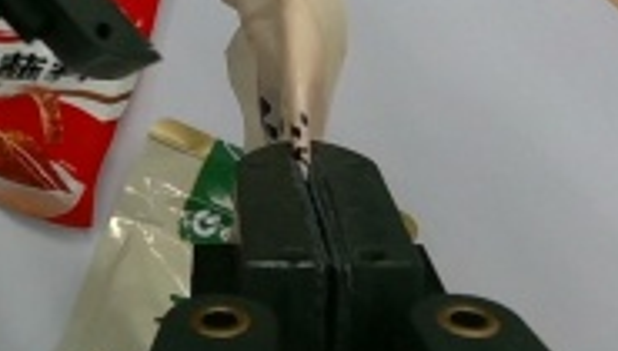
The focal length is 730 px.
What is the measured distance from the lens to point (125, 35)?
0.452 ft

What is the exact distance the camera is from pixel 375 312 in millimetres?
76

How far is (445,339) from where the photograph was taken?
0.068 metres

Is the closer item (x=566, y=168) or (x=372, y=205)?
(x=372, y=205)

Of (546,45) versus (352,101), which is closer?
(352,101)

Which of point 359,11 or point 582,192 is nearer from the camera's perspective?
point 582,192

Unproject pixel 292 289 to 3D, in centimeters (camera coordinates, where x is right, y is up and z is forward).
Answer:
(-0.2, -1.2, 7.6)

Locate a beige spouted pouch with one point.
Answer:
(292, 8)

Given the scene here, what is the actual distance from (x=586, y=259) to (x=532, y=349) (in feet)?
1.015

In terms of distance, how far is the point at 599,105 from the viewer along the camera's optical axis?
1.389ft

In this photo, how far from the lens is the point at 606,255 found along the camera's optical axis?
1.176 ft

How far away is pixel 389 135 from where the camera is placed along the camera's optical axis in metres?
0.387

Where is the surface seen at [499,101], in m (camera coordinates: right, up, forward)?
(0.104, 0.041, 0.414)

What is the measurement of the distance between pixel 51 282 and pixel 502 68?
0.909 ft

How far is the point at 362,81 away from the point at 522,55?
0.337 ft

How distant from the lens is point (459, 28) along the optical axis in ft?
1.473

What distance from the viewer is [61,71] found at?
0.375 metres

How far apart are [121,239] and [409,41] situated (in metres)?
0.213
